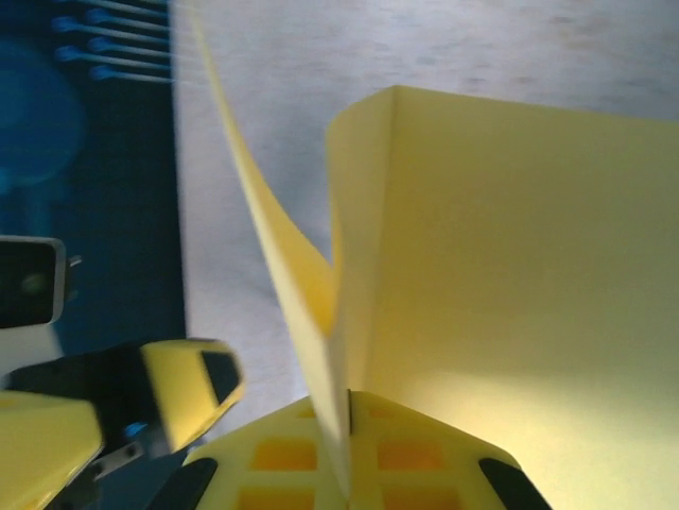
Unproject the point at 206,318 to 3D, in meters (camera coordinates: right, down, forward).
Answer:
(-0.172, 0.075, 0.531)

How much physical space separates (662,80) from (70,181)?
645 millimetres

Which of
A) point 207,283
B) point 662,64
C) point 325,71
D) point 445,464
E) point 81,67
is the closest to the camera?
point 445,464

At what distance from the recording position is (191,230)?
56.3 centimetres

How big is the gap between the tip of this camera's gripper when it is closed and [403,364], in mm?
77

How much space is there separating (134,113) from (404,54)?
1.743ft

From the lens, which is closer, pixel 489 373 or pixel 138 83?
pixel 489 373

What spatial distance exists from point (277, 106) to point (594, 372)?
0.257 meters

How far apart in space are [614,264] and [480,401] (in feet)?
0.213

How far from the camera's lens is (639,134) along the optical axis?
0.109 meters

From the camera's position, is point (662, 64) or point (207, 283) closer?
point (662, 64)

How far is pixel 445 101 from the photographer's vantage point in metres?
0.161

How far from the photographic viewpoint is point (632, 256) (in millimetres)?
115

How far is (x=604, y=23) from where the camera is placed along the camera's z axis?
0.374 feet

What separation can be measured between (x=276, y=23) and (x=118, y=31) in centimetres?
40.7

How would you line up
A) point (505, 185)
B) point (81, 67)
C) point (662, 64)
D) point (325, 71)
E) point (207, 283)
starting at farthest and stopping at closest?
point (81, 67) → point (207, 283) → point (325, 71) → point (505, 185) → point (662, 64)

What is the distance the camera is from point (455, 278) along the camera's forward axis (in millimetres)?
152

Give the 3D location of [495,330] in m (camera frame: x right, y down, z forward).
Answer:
(0.054, 0.025, 0.145)

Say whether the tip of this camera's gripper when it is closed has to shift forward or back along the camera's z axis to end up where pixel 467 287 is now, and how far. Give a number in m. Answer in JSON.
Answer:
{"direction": "forward", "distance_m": 0.057}

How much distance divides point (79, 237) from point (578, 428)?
63.1 cm

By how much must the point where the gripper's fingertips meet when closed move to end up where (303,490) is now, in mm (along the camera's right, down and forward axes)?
(-6, -3, -37)

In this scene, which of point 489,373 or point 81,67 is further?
point 81,67

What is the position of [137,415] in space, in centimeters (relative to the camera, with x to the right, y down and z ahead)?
(-10.4, 8.0, 21.1)

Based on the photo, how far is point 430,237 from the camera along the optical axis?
0.158 meters

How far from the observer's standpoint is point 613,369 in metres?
0.120

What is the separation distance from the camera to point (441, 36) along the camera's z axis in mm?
164

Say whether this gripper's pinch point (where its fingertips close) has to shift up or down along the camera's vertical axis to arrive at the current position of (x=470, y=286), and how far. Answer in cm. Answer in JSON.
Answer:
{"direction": "up", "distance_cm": 2.5}
